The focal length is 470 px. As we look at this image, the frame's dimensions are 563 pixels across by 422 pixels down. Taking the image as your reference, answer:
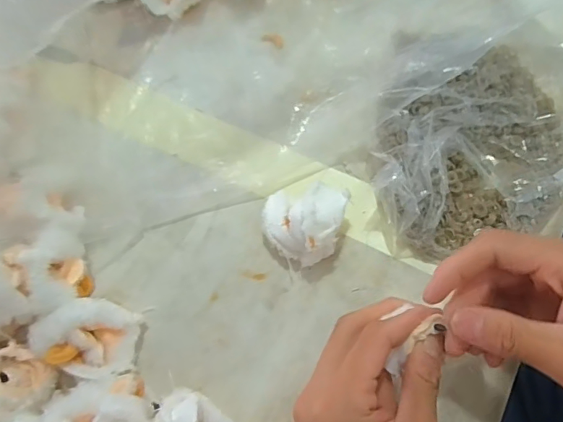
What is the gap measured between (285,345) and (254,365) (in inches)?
0.94

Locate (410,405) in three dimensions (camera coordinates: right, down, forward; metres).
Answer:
(0.069, 0.103, 0.237)

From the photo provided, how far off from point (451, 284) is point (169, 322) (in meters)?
0.200

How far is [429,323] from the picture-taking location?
0.255 m

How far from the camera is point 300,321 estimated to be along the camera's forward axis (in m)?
0.322

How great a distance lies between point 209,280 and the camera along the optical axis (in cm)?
34.6

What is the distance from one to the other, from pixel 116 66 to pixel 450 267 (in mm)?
332

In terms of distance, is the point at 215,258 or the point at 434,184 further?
the point at 215,258

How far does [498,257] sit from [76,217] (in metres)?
0.284

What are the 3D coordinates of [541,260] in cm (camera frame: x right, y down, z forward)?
(12.8, 2.4, 21.2)

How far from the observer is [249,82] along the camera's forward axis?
0.391 m

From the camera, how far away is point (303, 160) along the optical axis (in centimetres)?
35.9

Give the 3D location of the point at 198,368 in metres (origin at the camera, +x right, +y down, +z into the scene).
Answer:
(-0.053, 0.106, 0.327)

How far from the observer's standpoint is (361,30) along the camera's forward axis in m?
0.387

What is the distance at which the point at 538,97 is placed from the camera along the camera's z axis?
333mm

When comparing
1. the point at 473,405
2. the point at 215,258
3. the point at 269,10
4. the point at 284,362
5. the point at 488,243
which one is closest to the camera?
the point at 488,243

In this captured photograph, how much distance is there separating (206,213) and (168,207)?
1.16 inches

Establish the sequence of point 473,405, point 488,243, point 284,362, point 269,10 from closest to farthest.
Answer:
point 488,243 → point 473,405 → point 284,362 → point 269,10

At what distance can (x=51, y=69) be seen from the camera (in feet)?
1.398

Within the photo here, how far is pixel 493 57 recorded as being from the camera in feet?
1.125

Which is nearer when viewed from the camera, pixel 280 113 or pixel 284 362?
pixel 284 362

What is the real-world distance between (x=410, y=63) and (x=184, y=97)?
0.184 meters

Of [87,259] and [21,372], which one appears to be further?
[87,259]
